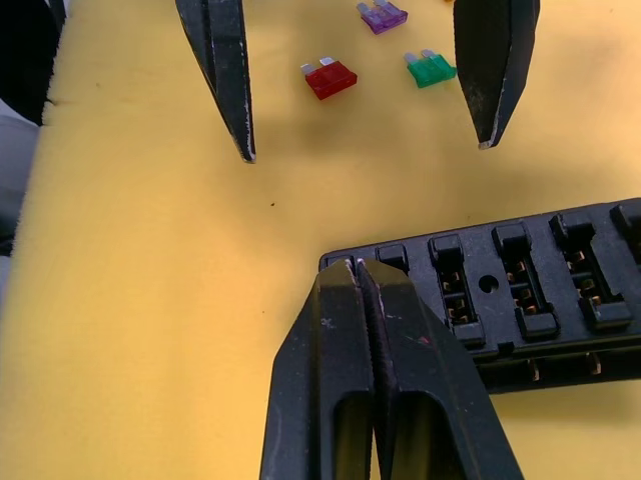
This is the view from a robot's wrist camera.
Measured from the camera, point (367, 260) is 3.9 inches away.
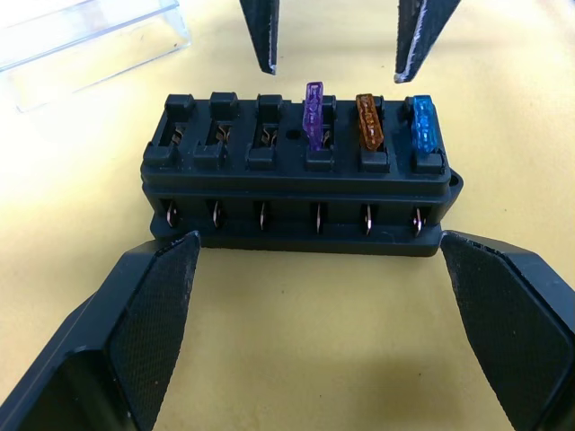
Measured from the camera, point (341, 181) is 3.8 inches away.
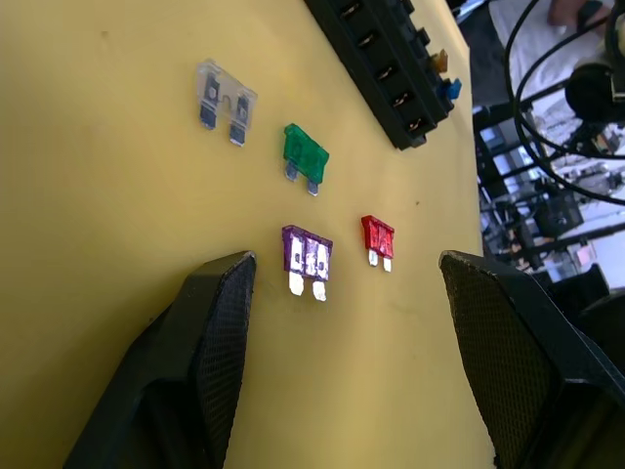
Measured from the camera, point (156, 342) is 2.3 inches away.
